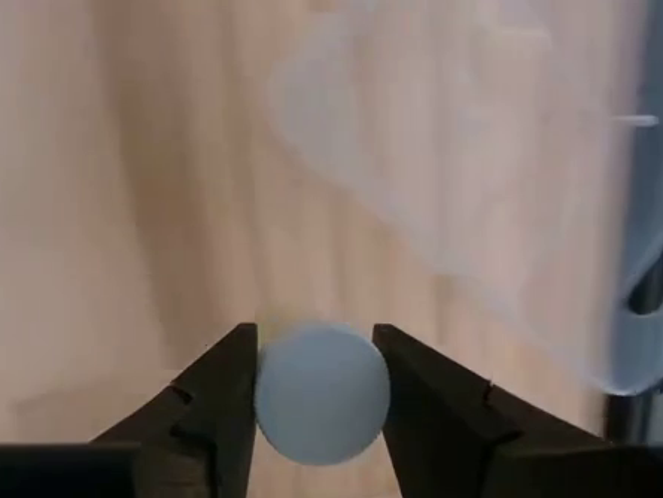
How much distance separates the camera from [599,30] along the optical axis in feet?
0.882

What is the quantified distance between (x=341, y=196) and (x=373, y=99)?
0.149ft

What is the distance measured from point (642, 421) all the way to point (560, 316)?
10.8cm

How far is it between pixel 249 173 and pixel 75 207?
70mm

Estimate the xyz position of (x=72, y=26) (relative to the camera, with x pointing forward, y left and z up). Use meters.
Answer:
(0.165, 0.093, 0.080)

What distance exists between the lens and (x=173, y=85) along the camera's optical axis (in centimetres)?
18.2

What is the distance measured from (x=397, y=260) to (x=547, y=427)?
0.602 feet

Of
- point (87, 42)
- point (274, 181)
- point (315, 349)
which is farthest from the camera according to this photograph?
point (274, 181)

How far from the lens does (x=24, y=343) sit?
0.570ft

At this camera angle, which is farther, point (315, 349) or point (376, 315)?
point (376, 315)

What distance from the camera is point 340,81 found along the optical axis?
0.213 meters

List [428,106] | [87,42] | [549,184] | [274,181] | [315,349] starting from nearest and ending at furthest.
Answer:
1. [315,349]
2. [87,42]
3. [274,181]
4. [428,106]
5. [549,184]

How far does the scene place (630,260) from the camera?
317mm

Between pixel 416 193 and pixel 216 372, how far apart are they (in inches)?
7.20

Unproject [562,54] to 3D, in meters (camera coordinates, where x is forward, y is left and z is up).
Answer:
(0.262, -0.117, 0.099)

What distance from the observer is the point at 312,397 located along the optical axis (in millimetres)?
93

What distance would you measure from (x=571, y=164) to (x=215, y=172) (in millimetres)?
199

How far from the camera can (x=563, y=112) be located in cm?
27.1

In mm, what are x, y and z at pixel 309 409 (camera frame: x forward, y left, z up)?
(93, 5, -31)

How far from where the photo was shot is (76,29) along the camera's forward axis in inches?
6.52

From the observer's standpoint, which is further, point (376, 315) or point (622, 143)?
point (622, 143)

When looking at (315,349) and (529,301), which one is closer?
(315,349)

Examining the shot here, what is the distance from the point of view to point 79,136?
0.172 meters
